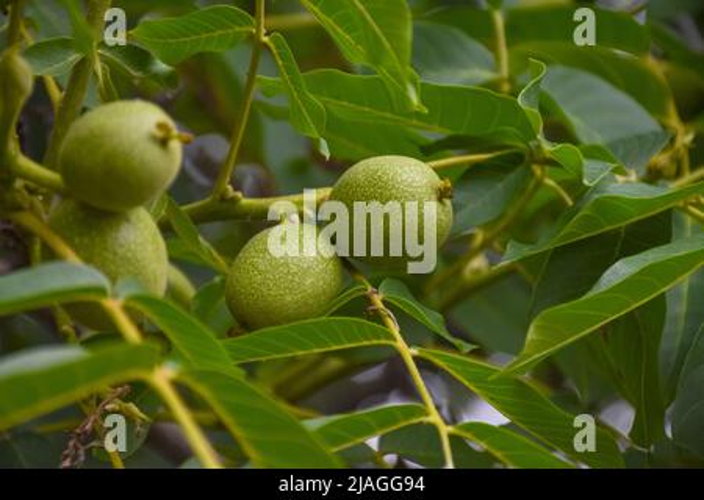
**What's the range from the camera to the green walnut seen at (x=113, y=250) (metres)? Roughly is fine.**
Looks like 0.63 m.

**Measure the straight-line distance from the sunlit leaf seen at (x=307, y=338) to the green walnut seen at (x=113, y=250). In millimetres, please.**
My estimate is 74 mm.

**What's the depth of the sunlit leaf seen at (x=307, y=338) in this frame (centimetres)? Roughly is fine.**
Roughly 63 cm.

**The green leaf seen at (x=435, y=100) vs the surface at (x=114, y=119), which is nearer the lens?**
That's the surface at (x=114, y=119).

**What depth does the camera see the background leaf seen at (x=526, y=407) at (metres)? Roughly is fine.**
Close to 0.65 m.

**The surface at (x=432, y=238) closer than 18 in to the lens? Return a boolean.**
false

